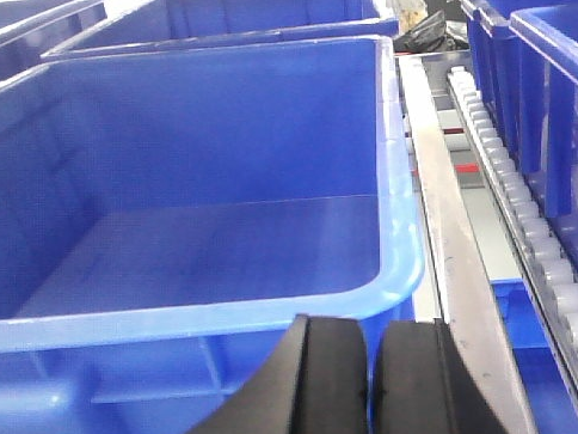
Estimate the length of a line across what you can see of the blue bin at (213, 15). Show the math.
Real size ~ 36.0 cm
Edges: (102, 24), (386, 3)
Size in the image = sqrt((386 - 102)**2 + (24 - 3)**2) = 285 px
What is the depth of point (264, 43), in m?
0.56
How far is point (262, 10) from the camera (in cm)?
99.9
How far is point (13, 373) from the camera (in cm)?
18.4
